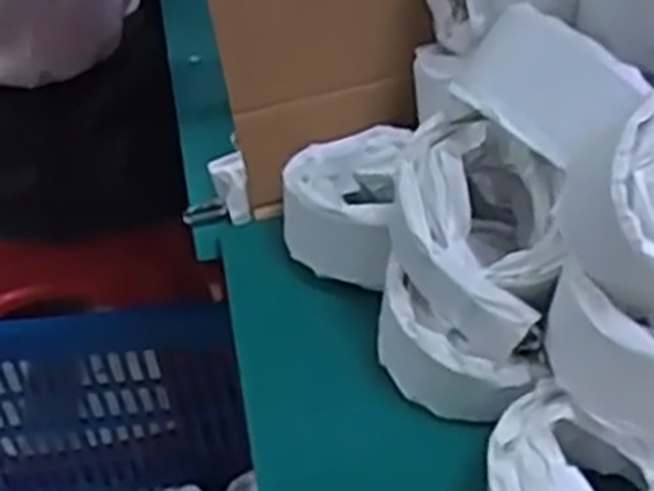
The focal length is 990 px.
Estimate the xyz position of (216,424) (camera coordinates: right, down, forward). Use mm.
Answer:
(-125, 201, 1133)

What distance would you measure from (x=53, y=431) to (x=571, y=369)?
900 millimetres

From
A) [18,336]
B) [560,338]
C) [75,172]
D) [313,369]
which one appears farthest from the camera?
[18,336]

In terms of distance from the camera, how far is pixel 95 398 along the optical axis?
42.53 inches

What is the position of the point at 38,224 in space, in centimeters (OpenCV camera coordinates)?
(-28.3, -2.1, 96.8)

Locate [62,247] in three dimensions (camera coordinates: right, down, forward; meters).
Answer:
(-0.269, 0.001, 1.006)

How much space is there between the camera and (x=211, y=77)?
2.432 feet

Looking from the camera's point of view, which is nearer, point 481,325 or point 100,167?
point 481,325

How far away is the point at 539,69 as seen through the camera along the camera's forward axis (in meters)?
0.435

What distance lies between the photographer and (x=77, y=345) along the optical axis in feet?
3.347

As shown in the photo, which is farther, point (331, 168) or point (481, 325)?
point (331, 168)

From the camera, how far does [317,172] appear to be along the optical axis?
0.570 m

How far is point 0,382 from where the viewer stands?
3.491 feet

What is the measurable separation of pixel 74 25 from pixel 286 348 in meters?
0.405

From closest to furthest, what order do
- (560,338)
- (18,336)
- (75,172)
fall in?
(560,338) → (75,172) → (18,336)

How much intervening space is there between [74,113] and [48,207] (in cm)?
10.3

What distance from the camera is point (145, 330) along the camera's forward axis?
3.320ft

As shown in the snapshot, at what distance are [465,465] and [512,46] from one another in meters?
0.194

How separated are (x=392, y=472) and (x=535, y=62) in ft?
0.668

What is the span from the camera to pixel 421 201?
45.0cm

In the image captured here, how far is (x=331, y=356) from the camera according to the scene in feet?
1.776
